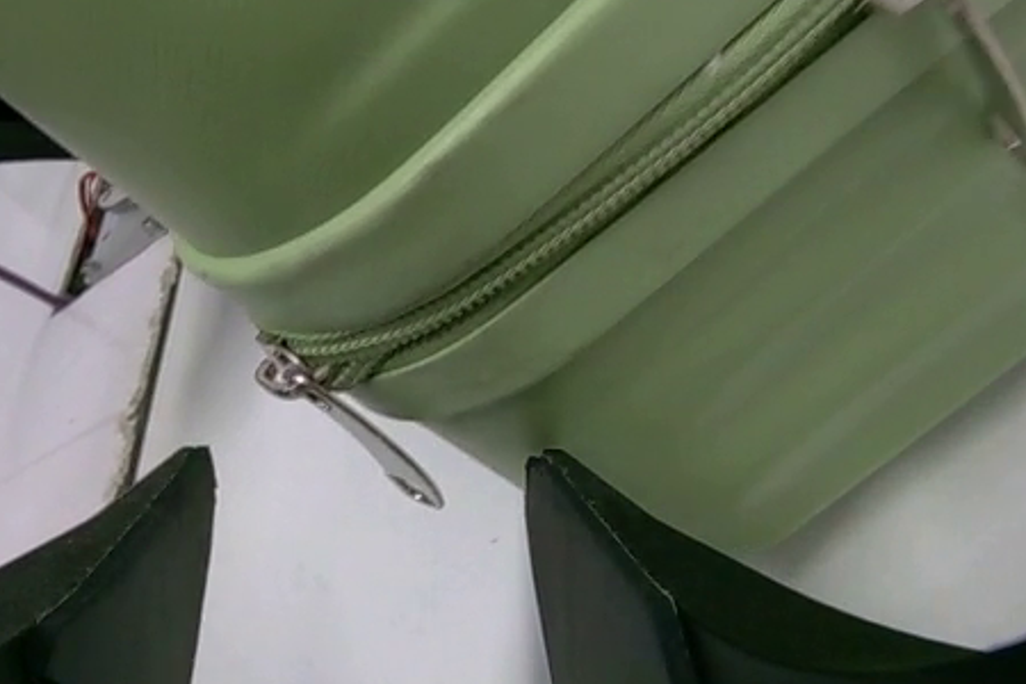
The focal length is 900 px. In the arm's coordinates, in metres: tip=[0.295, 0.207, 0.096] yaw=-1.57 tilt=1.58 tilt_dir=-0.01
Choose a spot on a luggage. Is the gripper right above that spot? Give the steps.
Luggage: pixel (634, 126)
Going straight down, the gripper lands at: (369, 471)
Error right in the image: about 0.064 m
Error up in the image: about 0.010 m
Image right, in the arm's axes = (cos(yaw), sin(yaw)) = (cos(-1.57), sin(-1.57)) = (0.001, -1.000)
Image up, in the arm's axes = (-sin(yaw), cos(yaw)) = (1.000, 0.001)
Move = error right * image right + error up * image up = 0.064 * (0.001, -1.000) + 0.010 * (1.000, 0.001) = (0.010, -0.064) m
Target = tip + move = (0.295, 0.207) + (0.010, -0.064) = (0.305, 0.143) m
Distance to move = sqrt(0.010^2 + (-0.064)^2) = 0.065 m
Lined up (within 0.02 m)? 0.065 >= 0.02, so no
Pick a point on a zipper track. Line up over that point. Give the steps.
Zipper track: pixel (821, 5)
Going straight down, the gripper lands at: (369, 471)
Error right in the image: about 0.089 m
Error up in the image: about 0.017 m
Image right, in the arm's axes = (cos(yaw), sin(yaw)) = (cos(-1.57), sin(-1.57)) = (0.001, -1.000)
Image up, in the arm's axes = (-sin(yaw), cos(yaw)) = (1.000, 0.001)
Move = error right * image right + error up * image up = 0.089 * (0.001, -1.000) + 0.017 * (1.000, 0.001) = (0.017, -0.089) m
Target = tip + move = (0.295, 0.207) + (0.017, -0.089) = (0.312, 0.118) m
Distance to move = sqrt(0.017^2 + (-0.089)^2) = 0.091 m
Lined up already (within 0.02 m)? 0.091 >= 0.02, so no
